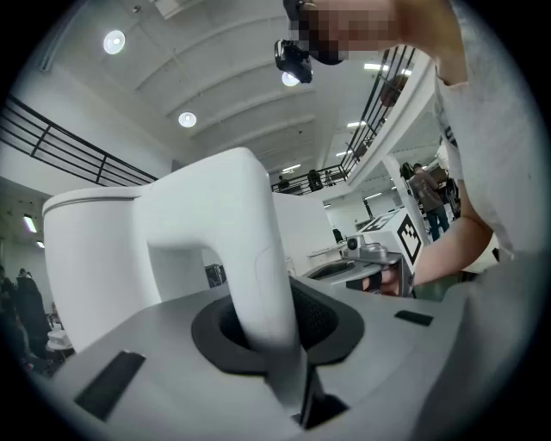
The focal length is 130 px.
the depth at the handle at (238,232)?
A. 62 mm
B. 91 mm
A
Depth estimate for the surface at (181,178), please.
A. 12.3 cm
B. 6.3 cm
B
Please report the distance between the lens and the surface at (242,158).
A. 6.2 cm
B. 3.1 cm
A
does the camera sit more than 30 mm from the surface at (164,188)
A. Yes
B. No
A
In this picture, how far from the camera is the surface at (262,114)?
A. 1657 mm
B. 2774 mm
B
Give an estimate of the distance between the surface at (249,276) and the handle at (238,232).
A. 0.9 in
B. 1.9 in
A
